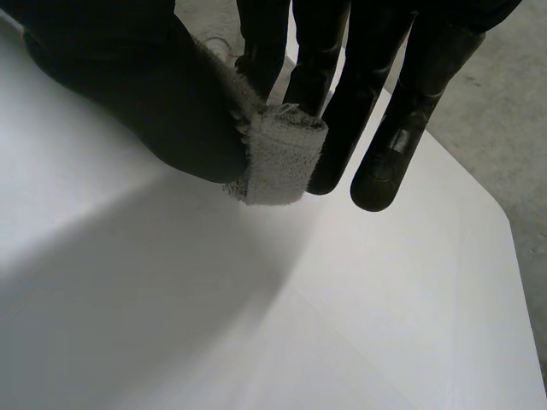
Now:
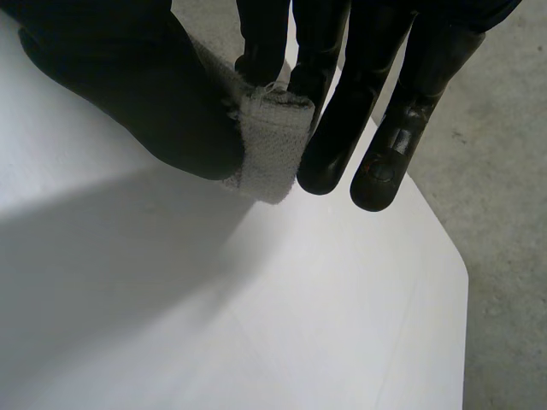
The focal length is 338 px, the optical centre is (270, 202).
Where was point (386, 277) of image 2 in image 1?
[432, 233]
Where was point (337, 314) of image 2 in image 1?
[395, 278]
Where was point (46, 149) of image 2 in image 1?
[87, 168]
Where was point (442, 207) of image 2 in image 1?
[467, 156]
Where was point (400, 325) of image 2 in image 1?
[457, 278]
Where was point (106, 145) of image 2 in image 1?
[140, 154]
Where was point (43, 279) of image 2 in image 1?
[118, 292]
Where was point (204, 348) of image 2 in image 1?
[282, 332]
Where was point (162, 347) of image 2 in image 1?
[244, 337]
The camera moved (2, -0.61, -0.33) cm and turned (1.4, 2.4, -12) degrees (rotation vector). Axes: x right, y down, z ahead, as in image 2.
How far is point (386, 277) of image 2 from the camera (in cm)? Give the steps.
Match in image 1: (432, 233)
Lens distortion: small
With the camera's turn undone = (432, 233) rotated by (-1.4, -2.4, 12) degrees = (405, 272)
Disparity in x = 405 - 386 = 19 px
Pixels from centre = 405 - 270 = 135 px
Depth = (focal length × move right - pixels from centre × move ahead) / disparity = (338 × 2 - 135 × (-0.33)) / 19 = (676 - (-44.55)) / 19 = 720.55 / 19 = 37.9 cm
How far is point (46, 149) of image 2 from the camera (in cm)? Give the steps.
Match in image 1: (87, 168)
Lens distortion: small
With the camera's turn undone = (87, 168) rotated by (-1.4, -2.4, 12) degrees = (80, 136)
Disparity in x = 80 - 46 = 34 px
Pixels from centre = 80 - 270 = -190 px
Depth = (focal length × move right - pixels from centre × move ahead) / disparity = (338 × 2 - (-190) × (-0.33)) / 34 = (676 - 62.7) / 34 = 613.3 / 34 = 18.0 cm
